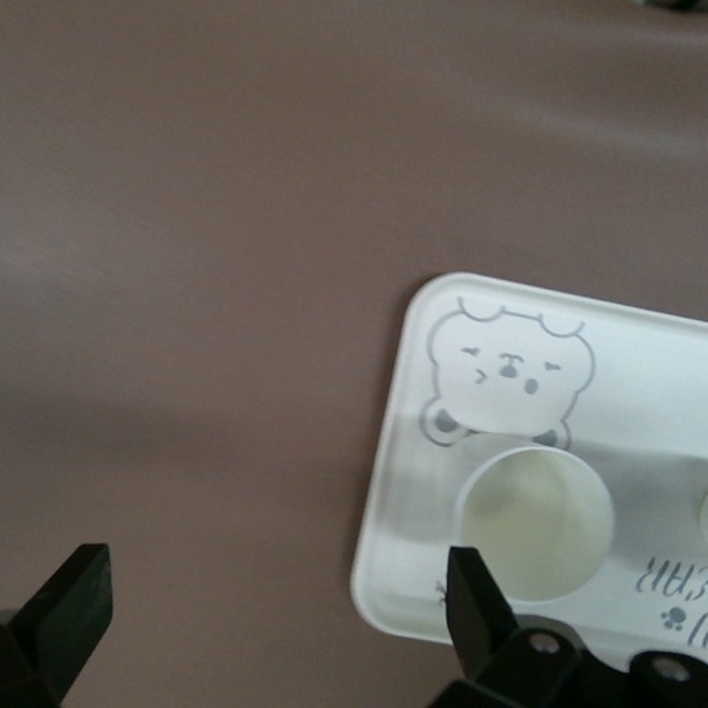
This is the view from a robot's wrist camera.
Which side of the fingers is the cup seen at (534, 508) on, and how far over?

Best guess: 14.4 cm right.

Which side of the fingers is the cream bear-printed tray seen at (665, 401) on, and how far over?

Best guess: 22.6 cm right.

Depth reading at the cream bear-printed tray?

About 34.8 cm.

How far does the TCP still need to travel forward to reach the level of the cup seen at (534, 508)?

Close to 18.0 cm.

